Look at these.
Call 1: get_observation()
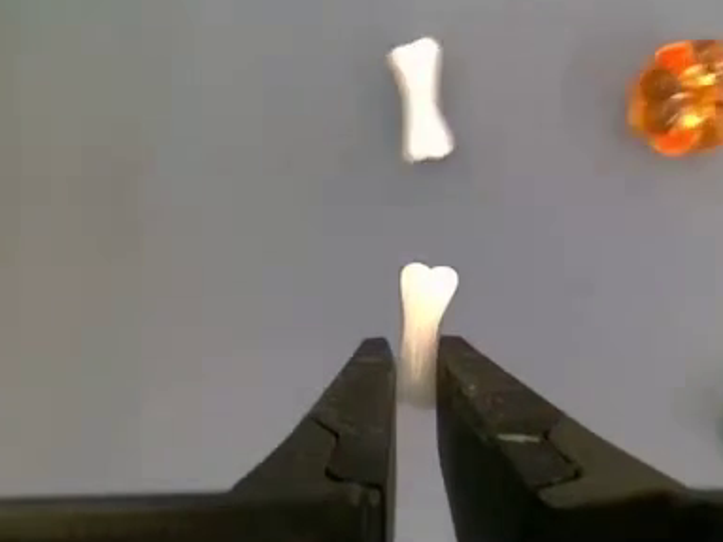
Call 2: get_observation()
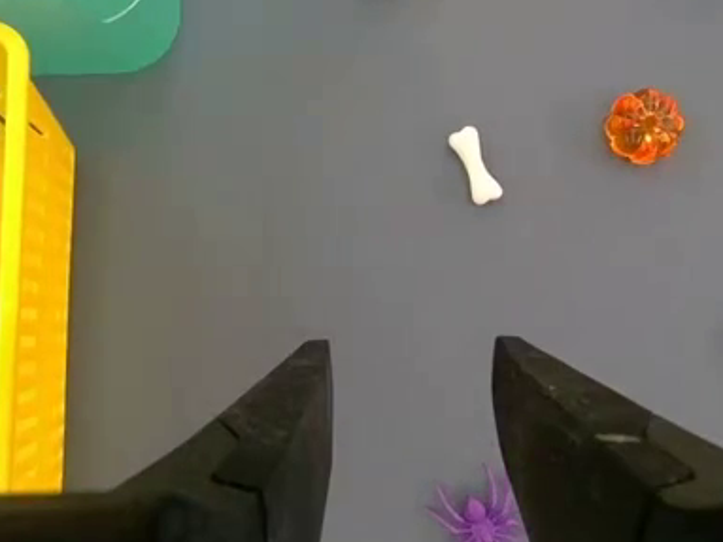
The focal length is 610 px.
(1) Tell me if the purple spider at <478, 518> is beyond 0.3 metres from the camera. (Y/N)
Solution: N
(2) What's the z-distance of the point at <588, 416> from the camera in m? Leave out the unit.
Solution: 0.075
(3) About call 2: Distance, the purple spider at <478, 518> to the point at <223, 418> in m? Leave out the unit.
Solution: 0.142
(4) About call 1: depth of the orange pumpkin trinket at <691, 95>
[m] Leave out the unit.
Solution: 0.130
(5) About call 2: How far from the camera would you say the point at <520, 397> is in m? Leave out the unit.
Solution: 0.091
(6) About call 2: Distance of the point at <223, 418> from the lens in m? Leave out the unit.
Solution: 0.073
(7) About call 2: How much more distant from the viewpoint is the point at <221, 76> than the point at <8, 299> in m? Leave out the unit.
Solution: 0.063
